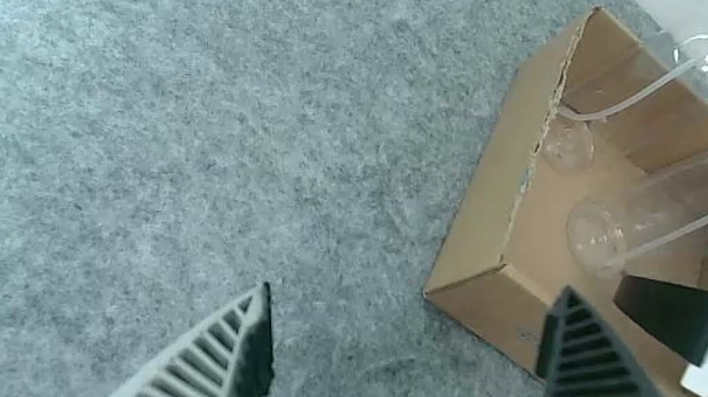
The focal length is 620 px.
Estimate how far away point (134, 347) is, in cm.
21.7
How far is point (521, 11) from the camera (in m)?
0.356
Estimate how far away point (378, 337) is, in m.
0.260
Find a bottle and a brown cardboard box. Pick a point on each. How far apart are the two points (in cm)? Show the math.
Bottle: pixel (700, 197), depth ~ 30.2 cm
Brown cardboard box: pixel (499, 307), depth ~ 25.3 cm
Difference across the image ~ 12.0 cm
Depth difference = 30.2 - 25.3 = 4.9 cm
Straight-line distance = sqrt(difference across the image**2 + depth difference**2) = sqrt(12.0**2 + 4.9**2) = 13.0 cm
